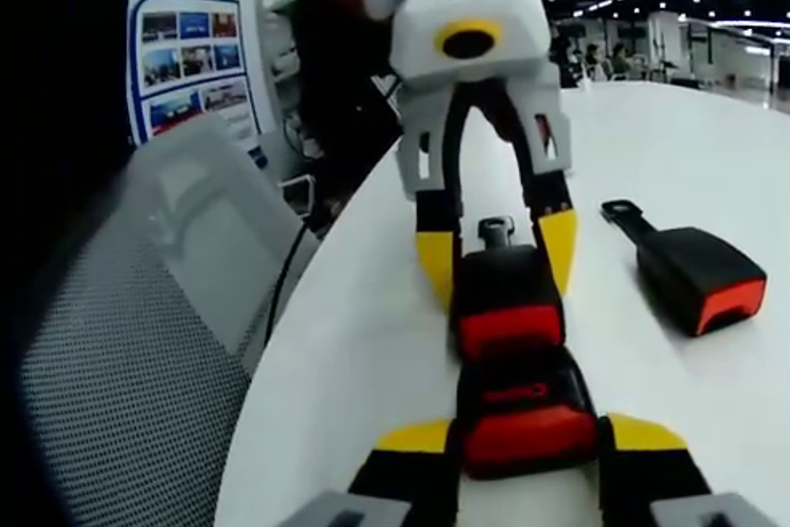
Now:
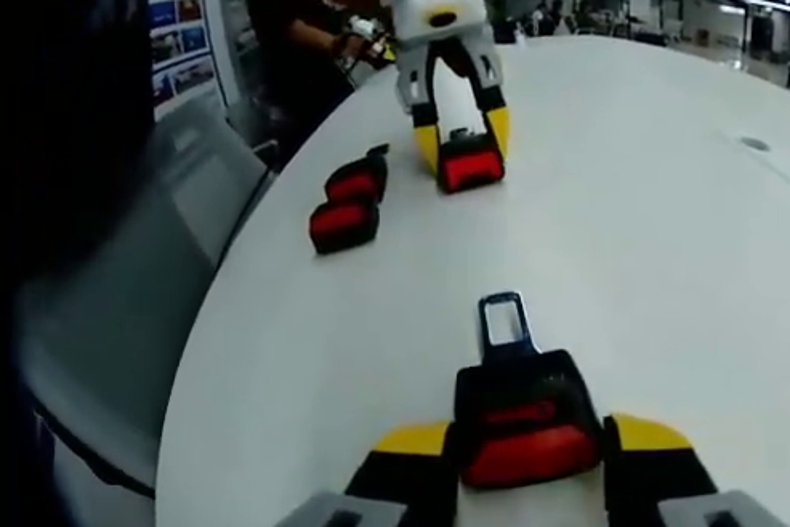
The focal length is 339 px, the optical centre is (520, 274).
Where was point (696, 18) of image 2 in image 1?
[724, 61]
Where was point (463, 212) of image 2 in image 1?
[733, 384]
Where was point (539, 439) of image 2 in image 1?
moved
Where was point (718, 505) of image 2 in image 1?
on the gripper
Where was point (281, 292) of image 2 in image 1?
out of view
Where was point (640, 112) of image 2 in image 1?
out of view
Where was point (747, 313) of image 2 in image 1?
out of view
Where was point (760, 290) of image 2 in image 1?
out of view
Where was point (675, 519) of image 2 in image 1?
on the gripper
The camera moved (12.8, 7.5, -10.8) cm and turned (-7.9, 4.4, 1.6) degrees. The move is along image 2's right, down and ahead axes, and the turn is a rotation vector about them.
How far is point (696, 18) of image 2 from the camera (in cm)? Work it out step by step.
Match in image 1: (724, 61)
Lens distortion: too large to triangulate
Depth ~ 395.1 cm
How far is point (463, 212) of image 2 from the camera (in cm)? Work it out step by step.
Match in image 1: (733, 384)
Lens distortion: too large to triangulate
Depth ~ 24.5 cm
